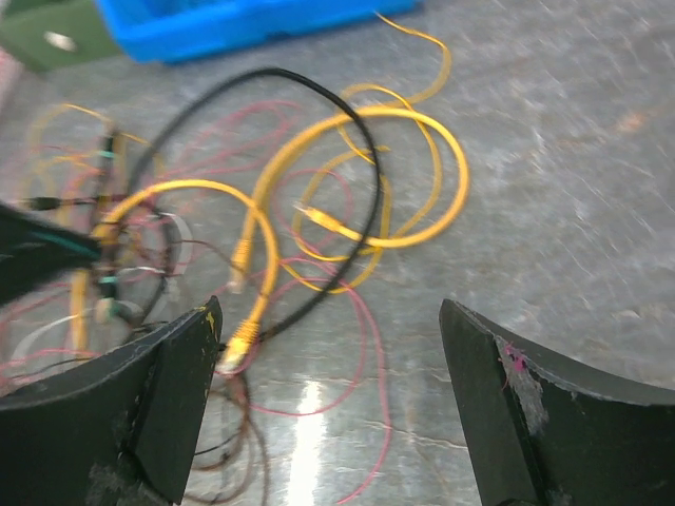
[INFO] fingertips to the blue bin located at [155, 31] (cm): 38.7
